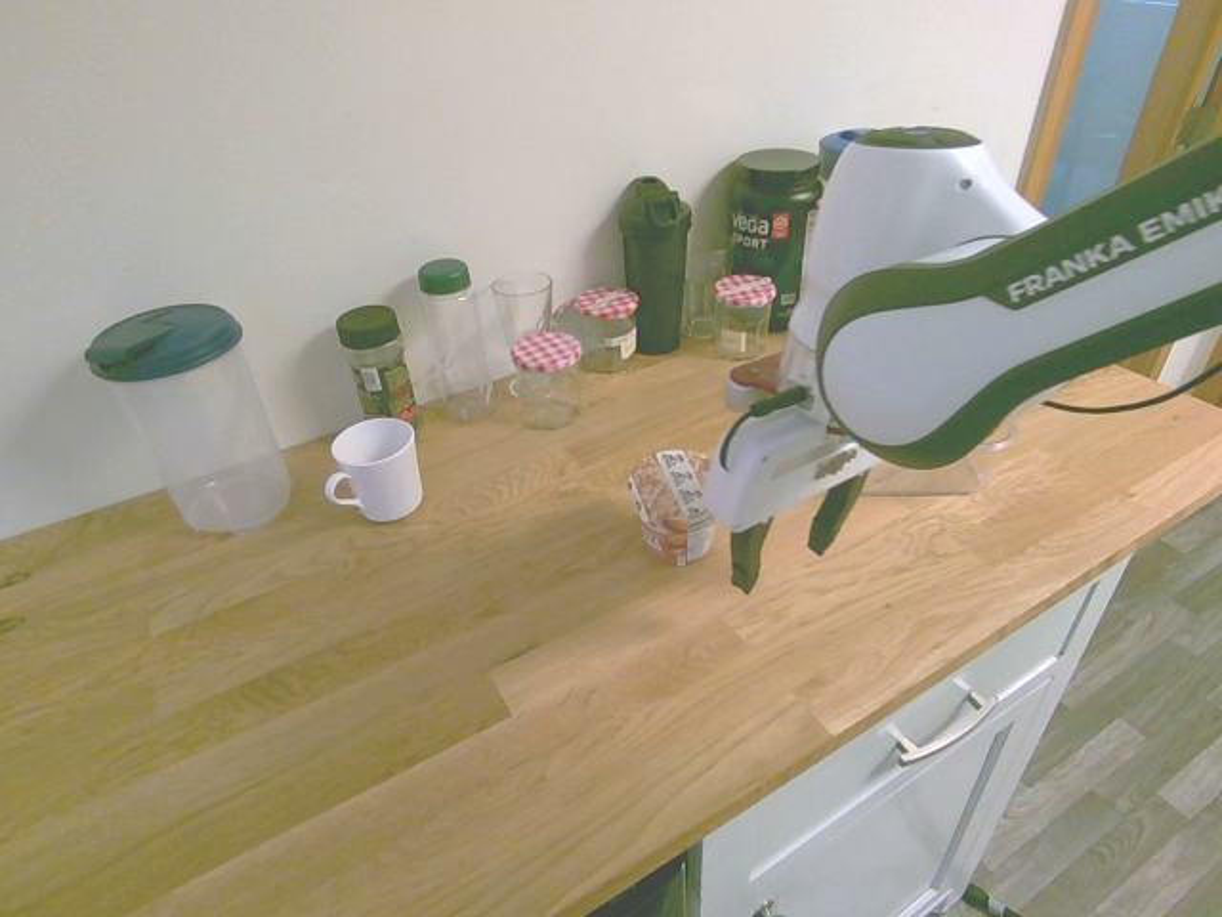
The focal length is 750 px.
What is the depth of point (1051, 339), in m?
0.30
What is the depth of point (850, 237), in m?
0.43
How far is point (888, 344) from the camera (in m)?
0.34
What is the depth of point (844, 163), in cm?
42.8
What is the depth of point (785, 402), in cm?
49.2
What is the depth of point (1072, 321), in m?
0.29
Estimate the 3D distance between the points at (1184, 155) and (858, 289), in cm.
13.2
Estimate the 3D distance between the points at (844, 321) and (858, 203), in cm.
10.2
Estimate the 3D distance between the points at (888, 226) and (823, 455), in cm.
17.5
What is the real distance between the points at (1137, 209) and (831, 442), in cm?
28.1
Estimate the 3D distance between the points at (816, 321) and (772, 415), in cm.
6.6
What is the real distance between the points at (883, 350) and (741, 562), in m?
0.29
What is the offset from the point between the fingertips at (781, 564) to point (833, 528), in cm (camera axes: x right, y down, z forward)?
4.2, -3.1, -0.5
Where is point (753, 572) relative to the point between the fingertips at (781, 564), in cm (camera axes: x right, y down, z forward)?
-3.4, -0.1, -4.8
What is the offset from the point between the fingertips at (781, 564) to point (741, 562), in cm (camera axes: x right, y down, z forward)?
-4.2, -0.7, -4.2
